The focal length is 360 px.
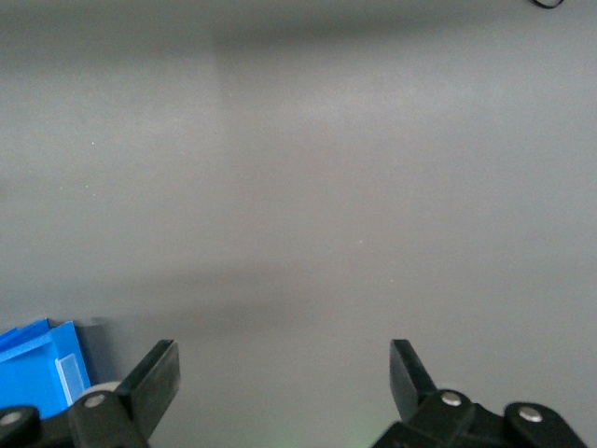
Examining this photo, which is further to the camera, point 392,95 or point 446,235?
point 446,235

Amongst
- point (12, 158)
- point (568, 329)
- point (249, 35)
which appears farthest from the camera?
point (568, 329)

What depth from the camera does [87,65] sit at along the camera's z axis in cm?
54.0

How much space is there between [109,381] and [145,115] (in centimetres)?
47.0

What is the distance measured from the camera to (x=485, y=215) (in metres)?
0.58

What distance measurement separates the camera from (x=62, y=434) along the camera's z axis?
99mm

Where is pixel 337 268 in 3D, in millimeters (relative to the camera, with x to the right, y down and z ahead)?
(60, 71, 602)

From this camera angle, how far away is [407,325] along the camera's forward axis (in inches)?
24.44

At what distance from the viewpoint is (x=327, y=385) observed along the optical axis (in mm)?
644

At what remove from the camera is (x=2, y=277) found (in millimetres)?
608

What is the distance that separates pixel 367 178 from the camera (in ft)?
1.88

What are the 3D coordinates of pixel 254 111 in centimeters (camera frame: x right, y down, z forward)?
(-7.2, -17.5, 55.3)

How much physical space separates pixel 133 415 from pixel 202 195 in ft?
1.60

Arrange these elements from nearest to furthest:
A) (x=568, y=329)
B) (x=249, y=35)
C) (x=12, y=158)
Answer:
(x=249, y=35) < (x=12, y=158) < (x=568, y=329)

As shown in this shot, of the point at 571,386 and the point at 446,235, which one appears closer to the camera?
the point at 446,235

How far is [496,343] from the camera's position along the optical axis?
62.7 cm

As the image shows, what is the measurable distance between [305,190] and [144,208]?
263 millimetres

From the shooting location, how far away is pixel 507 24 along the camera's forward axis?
52.8cm

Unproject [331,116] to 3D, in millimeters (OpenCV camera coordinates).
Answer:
(47, -168, 554)

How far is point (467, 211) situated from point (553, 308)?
235mm

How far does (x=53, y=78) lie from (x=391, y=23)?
20.29 inches

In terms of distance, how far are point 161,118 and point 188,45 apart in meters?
0.12
